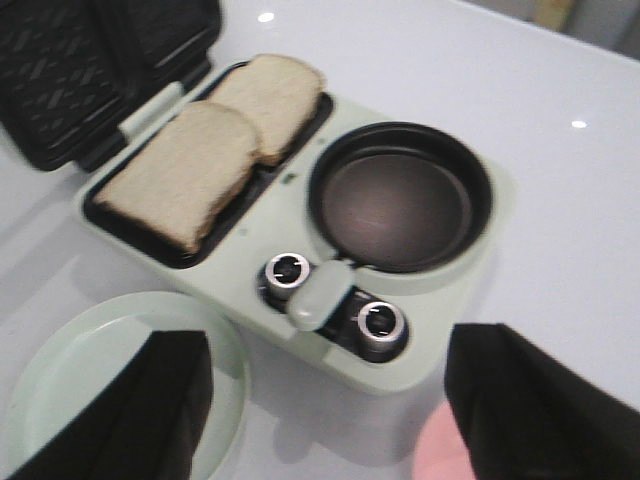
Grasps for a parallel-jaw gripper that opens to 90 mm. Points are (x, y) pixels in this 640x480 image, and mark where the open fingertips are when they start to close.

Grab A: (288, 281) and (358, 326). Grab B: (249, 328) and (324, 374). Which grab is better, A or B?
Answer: A

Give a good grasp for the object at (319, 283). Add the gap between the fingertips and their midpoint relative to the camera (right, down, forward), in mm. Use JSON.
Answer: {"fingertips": [[293, 289], [349, 323]], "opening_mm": 51, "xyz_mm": [2, 59, 375]}

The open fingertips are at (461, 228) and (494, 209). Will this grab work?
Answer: No

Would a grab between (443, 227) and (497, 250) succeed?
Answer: Yes

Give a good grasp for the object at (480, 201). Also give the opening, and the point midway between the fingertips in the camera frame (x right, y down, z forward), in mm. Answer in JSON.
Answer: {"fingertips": [[455, 213], [500, 224]], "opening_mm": 39, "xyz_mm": [140, -8, 431]}

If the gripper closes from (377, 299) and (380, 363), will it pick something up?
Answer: Yes

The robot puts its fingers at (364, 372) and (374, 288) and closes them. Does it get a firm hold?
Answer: Yes

